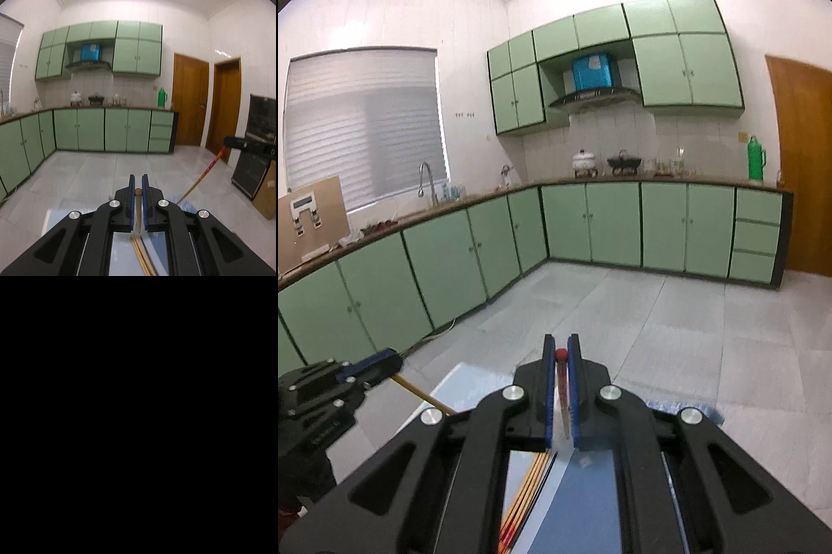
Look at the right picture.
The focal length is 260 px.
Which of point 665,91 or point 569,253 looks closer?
point 665,91

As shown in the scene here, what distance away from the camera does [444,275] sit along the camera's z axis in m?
1.600

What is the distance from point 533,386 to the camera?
87 millimetres

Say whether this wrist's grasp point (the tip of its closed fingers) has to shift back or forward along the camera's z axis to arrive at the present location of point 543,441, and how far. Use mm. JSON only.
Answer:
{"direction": "back", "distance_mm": 65}

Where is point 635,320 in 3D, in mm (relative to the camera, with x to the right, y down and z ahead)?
(490, 266, 1523)

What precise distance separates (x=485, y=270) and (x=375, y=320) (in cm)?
88.7

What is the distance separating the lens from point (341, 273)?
3.379 feet

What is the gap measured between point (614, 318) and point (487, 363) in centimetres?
80.1

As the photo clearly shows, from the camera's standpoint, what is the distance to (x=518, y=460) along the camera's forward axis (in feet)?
1.193

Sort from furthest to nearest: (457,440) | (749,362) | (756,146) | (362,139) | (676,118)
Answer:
(676,118)
(362,139)
(756,146)
(749,362)
(457,440)

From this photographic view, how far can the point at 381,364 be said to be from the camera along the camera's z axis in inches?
6.42

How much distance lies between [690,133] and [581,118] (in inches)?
43.23

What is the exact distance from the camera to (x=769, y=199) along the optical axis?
50.49 inches

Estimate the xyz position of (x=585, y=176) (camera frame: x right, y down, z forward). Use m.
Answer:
(0.269, -0.880, 2.174)

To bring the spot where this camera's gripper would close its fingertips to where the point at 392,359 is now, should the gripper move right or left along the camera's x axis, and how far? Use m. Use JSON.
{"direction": "left", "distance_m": 0.135}

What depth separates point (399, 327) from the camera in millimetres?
1372

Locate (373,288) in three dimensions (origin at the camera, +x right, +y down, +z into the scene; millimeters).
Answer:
(-1021, 66, 1208)

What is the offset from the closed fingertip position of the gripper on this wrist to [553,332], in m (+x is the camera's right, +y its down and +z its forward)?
(-0.011, 0.293, 1.405)

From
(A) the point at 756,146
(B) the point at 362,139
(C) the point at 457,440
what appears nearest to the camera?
(C) the point at 457,440

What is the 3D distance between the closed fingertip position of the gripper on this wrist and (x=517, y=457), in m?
0.370

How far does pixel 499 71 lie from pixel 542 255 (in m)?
2.012

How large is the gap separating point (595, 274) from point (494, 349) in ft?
3.624

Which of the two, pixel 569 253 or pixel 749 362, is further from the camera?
pixel 569 253

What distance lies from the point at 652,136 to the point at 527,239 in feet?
4.933

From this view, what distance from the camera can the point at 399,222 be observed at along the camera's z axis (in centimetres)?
137.4

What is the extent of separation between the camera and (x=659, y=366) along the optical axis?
3.786 ft
